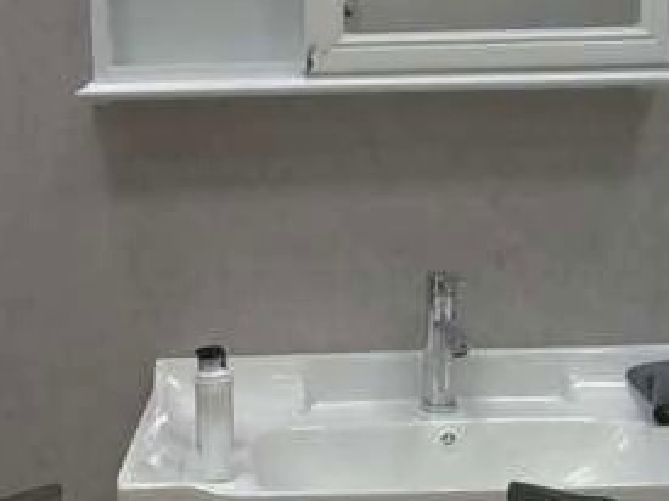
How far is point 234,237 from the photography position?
4.349ft

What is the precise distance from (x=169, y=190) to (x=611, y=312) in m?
0.646

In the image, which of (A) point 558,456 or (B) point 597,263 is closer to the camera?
(A) point 558,456

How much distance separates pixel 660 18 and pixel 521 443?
563mm

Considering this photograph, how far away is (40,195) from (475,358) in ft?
2.123

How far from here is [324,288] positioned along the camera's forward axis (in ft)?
4.411

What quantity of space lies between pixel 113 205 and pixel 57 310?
16.8 cm

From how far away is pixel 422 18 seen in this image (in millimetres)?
1247

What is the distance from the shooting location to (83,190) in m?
1.299

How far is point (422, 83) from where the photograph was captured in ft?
3.981

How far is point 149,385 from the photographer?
1.333 m

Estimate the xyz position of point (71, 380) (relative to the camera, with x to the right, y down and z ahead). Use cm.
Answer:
(-37.4, 18.5, 132.1)

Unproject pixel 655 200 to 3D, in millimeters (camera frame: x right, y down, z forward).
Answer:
(444, -68, 1377)

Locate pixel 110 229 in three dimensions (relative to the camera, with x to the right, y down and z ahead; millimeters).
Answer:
(-313, -29, 1308)

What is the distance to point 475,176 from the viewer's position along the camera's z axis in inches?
53.07

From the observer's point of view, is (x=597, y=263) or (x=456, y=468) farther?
(x=597, y=263)

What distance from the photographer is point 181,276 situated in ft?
4.342

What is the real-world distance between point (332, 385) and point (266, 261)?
0.195 meters

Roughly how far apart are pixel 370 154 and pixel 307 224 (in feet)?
0.427

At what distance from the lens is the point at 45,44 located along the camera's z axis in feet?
4.188
